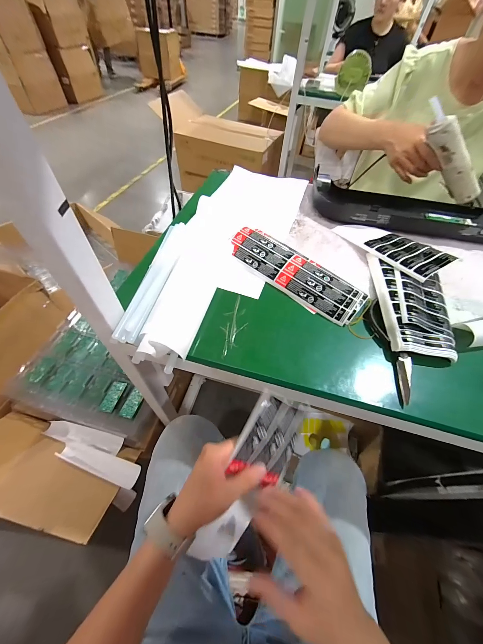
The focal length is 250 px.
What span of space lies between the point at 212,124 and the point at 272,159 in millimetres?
603

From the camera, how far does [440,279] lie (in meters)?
0.467

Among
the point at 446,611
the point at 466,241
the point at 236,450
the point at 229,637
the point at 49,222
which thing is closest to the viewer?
the point at 49,222

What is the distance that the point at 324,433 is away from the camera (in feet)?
3.297

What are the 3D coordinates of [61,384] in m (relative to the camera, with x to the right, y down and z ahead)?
(-0.585, 0.204, 0.810)

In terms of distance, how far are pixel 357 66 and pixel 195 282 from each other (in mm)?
1655

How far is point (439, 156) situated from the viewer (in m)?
0.498

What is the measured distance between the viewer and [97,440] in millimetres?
771

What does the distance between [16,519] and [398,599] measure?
961 millimetres

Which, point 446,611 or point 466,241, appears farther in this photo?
point 446,611

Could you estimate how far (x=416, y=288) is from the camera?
1.412 ft

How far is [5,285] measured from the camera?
112.7 centimetres

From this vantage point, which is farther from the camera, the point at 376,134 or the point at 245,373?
the point at 376,134

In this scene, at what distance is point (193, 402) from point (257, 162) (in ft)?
5.338

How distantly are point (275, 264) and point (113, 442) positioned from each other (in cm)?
73.5

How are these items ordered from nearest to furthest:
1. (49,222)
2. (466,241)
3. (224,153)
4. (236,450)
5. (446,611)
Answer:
(49,222) < (236,450) < (466,241) < (446,611) < (224,153)

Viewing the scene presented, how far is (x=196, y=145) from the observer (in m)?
1.852

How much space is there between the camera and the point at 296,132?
1.959 m

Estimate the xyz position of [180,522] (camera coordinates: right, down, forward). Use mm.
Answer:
(-65, 216, 269)

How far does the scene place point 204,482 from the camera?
0.285 metres

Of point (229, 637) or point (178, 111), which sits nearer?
point (229, 637)

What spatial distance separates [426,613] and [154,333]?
0.834 meters

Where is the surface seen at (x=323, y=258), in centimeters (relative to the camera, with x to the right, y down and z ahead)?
(16.2, -12.5, 49.2)
